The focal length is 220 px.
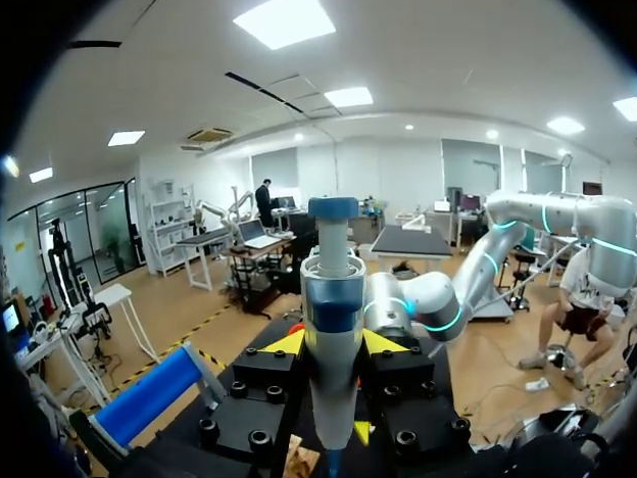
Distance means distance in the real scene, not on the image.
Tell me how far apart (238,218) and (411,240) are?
7.725ft

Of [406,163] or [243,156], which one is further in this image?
[243,156]

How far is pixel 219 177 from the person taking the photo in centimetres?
539.1

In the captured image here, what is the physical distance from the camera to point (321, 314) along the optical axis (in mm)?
80

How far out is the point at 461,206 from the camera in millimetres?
4154

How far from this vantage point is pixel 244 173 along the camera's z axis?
6.207 metres

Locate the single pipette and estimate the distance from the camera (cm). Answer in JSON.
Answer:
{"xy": [333, 291], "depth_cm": 7.8}

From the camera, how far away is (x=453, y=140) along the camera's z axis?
405.1 cm

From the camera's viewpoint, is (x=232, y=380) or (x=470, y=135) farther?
(x=470, y=135)

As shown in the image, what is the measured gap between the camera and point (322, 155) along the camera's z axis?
530.0cm

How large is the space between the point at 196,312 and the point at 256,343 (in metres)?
2.160

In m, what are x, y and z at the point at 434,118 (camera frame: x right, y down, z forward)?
(1.983, -2.149, 2.986)

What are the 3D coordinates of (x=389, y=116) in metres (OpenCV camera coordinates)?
(1.202, -2.160, 3.224)

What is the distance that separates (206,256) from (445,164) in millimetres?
6037

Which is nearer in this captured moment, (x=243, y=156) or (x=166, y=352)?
(x=166, y=352)

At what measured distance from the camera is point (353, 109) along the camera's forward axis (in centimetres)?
315.1

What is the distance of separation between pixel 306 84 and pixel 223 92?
1.031m

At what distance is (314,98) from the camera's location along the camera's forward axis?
8.714ft
